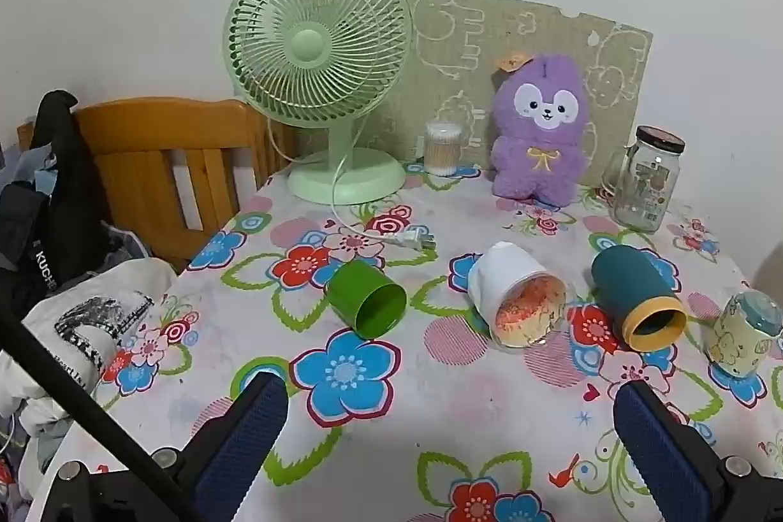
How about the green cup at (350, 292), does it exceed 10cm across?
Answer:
no
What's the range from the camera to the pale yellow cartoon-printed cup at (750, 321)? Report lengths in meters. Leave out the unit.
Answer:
0.277
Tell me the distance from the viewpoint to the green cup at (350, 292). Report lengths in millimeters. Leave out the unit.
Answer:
304
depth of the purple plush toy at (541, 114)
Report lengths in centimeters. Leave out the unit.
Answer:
50.1
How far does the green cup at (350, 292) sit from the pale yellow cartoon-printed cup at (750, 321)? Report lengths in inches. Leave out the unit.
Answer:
14.0
